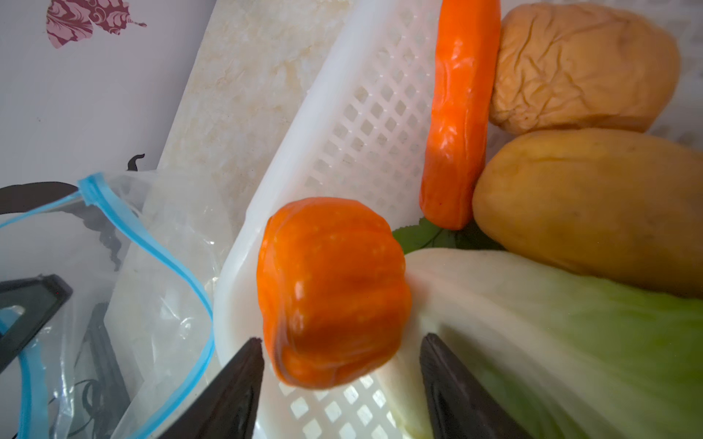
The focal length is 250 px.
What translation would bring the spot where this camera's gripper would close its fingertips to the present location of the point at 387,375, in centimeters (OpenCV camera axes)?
(2.1, 1.8, 1.3)

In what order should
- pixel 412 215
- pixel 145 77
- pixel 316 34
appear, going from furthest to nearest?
pixel 145 77
pixel 316 34
pixel 412 215

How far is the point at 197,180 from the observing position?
0.393m

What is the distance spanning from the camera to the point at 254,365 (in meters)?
0.085

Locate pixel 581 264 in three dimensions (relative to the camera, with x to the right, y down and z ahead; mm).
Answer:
(95, 21, 97)

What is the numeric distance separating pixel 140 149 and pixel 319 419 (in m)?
0.620

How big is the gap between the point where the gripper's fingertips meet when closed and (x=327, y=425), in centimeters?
5.5

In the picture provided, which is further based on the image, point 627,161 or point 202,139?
point 202,139

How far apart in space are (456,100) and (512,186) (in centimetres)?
4.7

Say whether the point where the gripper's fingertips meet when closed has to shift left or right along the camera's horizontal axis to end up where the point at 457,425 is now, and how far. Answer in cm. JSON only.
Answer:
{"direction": "right", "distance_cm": 3.7}

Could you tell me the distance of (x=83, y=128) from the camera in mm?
454

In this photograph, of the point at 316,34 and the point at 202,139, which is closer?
the point at 316,34

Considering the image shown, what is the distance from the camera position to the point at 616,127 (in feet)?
0.351

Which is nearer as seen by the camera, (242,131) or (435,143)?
(435,143)

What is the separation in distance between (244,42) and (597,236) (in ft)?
1.544

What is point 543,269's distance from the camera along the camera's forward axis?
0.100 metres

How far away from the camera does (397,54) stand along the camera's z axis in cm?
13.0

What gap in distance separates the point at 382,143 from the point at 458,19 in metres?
0.065

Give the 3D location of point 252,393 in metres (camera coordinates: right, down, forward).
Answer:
(-0.030, 0.059, 0.084)

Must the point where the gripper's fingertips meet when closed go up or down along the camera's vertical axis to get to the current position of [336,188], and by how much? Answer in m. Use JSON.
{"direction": "up", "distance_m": 0.062}

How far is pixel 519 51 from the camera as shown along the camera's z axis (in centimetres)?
11.6

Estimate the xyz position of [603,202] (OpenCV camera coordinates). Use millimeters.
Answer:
(97, -2, 91)

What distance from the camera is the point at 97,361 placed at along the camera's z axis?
47.0 cm

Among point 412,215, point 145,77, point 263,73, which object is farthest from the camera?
point 145,77

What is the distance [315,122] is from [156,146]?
58.0 cm

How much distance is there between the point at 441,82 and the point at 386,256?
3.48 inches

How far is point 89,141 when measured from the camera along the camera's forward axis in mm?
464
